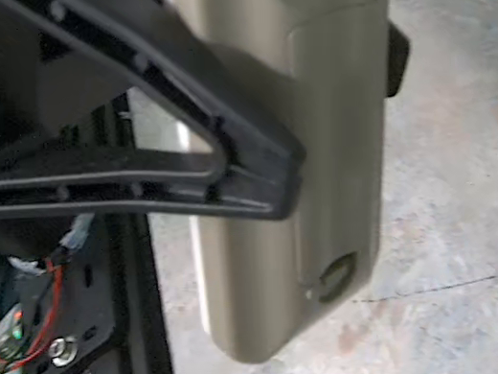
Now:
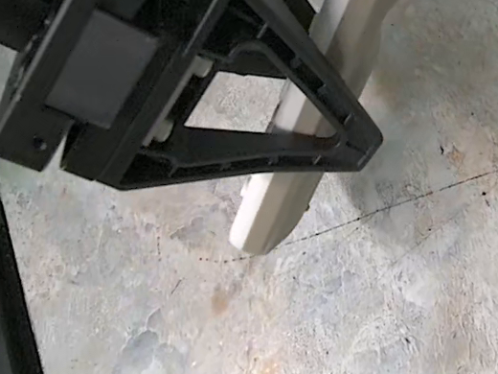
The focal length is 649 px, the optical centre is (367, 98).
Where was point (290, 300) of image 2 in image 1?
[418, 350]
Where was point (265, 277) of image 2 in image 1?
[394, 323]
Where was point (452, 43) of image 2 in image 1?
out of view
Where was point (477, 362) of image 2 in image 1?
out of view
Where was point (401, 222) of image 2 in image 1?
out of view
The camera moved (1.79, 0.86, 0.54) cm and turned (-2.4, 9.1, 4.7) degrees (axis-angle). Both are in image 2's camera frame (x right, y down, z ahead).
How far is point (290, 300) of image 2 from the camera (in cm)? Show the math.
Match in image 1: (418, 350)
Lens distortion: small, but non-square pixels can throw off triangulation
Estimated depth ≈ 28.1 cm
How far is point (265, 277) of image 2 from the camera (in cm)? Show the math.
Match in image 1: (394, 323)
Lens distortion: small, but non-square pixels can throw off triangulation
Estimated depth ≈ 29.1 cm
